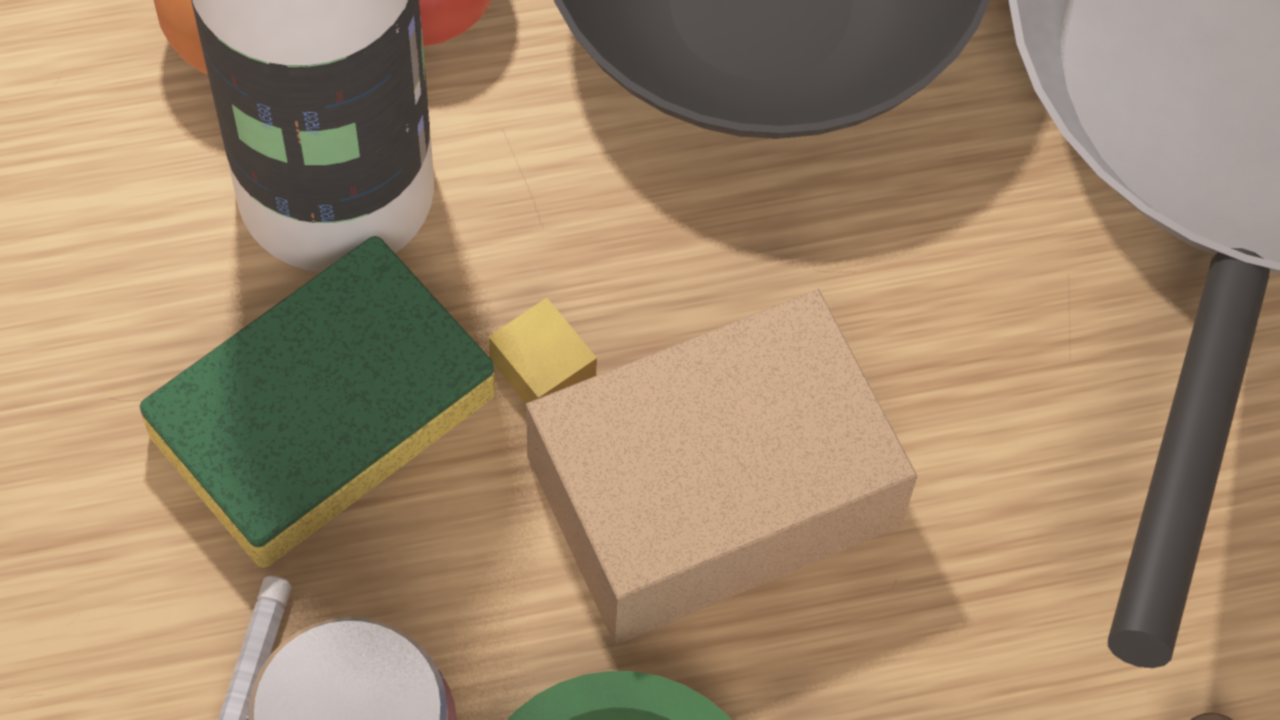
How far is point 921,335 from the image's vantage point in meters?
1.015

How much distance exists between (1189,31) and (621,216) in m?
0.241

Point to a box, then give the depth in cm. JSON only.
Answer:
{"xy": [718, 465], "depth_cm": 93.6}

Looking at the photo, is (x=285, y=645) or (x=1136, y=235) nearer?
(x=285, y=645)

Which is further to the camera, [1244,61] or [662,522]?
[1244,61]

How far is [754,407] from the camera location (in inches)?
37.25

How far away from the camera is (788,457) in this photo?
0.938 meters

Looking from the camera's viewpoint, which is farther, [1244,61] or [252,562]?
[1244,61]

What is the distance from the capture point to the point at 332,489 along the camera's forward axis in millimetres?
954

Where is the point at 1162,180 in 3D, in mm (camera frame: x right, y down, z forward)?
(202, -69, 1041)

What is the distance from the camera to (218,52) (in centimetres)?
89.7

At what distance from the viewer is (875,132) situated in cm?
105.1

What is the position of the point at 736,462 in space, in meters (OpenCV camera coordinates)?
(0.034, 0.036, 0.937)

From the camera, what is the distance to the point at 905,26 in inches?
41.62

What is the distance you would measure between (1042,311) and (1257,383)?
0.084 m

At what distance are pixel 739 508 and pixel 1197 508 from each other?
0.156 m

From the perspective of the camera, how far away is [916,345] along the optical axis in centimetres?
101.3

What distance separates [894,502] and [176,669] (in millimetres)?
260
